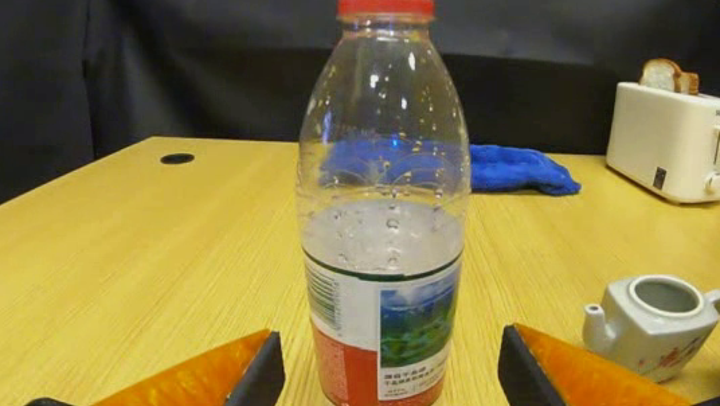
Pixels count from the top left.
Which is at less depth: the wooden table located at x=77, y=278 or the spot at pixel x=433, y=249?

the spot at pixel x=433, y=249

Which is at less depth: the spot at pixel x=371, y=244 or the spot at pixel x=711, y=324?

the spot at pixel x=371, y=244

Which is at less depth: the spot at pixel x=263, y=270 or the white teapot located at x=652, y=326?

the white teapot located at x=652, y=326

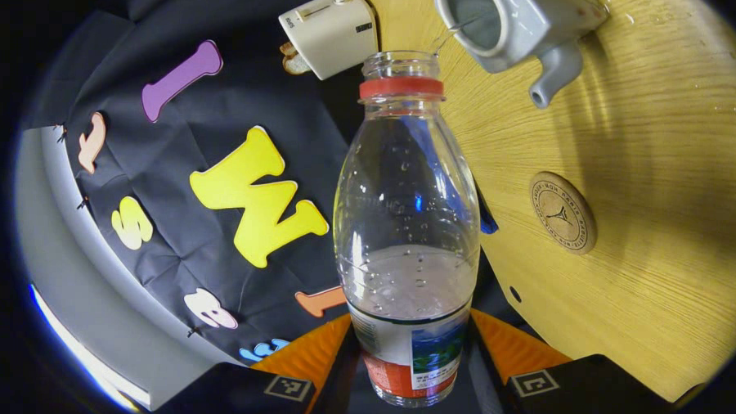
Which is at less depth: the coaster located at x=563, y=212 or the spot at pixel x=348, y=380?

the spot at pixel x=348, y=380

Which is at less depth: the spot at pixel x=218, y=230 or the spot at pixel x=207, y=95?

the spot at pixel x=207, y=95

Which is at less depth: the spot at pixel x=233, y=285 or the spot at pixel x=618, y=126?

the spot at pixel x=618, y=126

